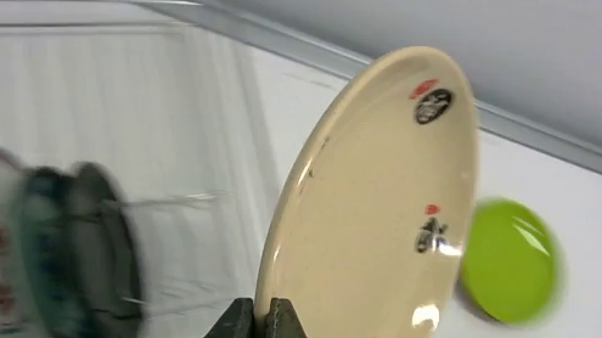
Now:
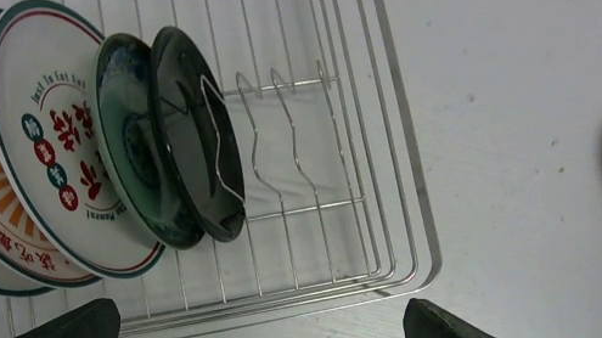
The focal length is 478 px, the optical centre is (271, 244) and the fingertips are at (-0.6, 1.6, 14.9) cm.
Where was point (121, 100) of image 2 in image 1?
[35, 224]
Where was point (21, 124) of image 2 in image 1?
out of view
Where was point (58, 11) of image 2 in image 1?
out of view
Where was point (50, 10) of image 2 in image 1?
out of view
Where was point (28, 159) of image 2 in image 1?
out of view
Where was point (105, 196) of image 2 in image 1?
[17, 311]
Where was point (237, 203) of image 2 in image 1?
[137, 305]
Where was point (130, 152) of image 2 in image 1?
[42, 270]
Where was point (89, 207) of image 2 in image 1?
[0, 323]
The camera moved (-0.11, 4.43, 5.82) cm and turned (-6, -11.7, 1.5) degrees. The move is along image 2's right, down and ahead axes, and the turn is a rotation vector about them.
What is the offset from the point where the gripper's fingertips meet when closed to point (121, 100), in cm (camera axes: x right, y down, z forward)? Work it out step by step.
Same point in image 1: (35, 224)
Lens distortion: small
With the camera's turn undone = (35, 224) rotated by (6, 11.7, -1.5) degrees = (144, 181)
Disparity in y = 181 - 100 = 81 px
Pixels from centre = 181 - 244 = -63 px
Depth = (focal length * move down - pixels from centre * move ahead) / disparity = (478 * 4.43 - (-63) * 5.82) / 81 = (2117.54 - (-366.66)) / 81 = 2484.2 / 81 = 30.7 cm
Right of the camera = (x - centre x) * depth / focal length = (121 - 271) * 30.7 / 478 = -9.6 cm
Down from the camera = (y - centre y) * depth / focal length = (100 - 244) * 30.7 / 478 = -9.2 cm
Offset = (right, down, depth) - fingertips = (-9.6, -9.2, 30.7) - (-0.6, 1.6, 14.9) = (-9.0, -10.8, 15.8) cm
Between the fingers? no
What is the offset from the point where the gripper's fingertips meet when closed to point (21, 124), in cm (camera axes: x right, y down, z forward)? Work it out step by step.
Same point in image 1: out of view, so can't triangulate
Depth by eye: about 25.2 cm
Right of the camera = (x - centre x) * depth / focal length = (21 - 271) * 25.2 / 478 = -13.2 cm
Down from the camera = (y - centre y) * depth / focal length = (124 - 244) * 25.2 / 478 = -6.3 cm
Offset = (right, down, depth) - fingertips = (-13.2, -6.3, 25.2) - (-0.6, 1.6, 14.9) = (-12.6, -7.9, 10.3) cm
Between the fingers? no
